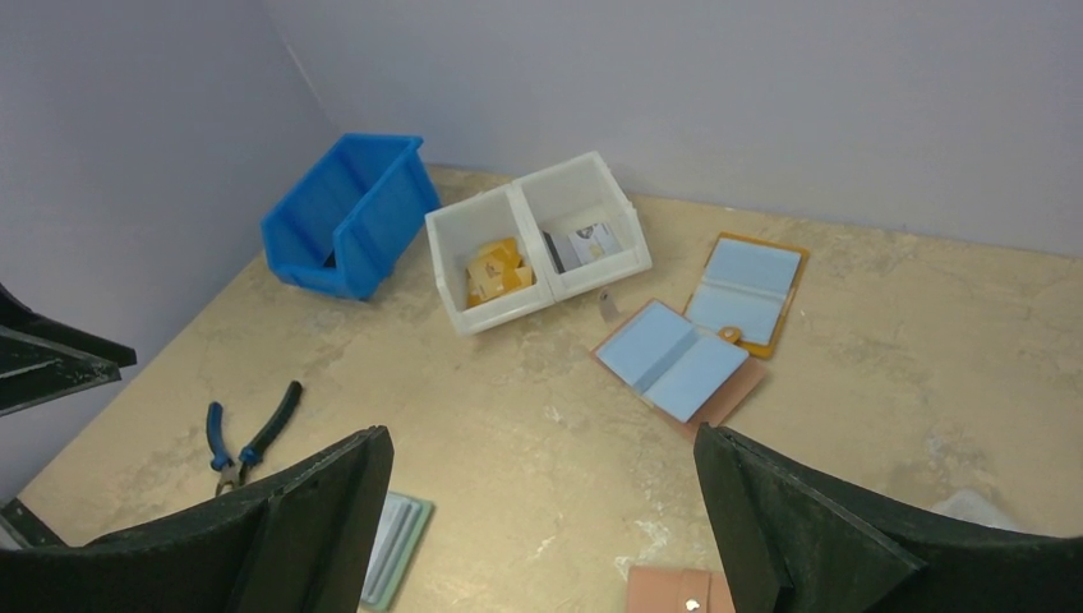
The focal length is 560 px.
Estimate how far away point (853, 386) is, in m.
0.525
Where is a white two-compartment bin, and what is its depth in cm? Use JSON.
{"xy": [562, 198], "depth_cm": 75.4}
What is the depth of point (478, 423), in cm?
60.3
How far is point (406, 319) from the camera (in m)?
0.730
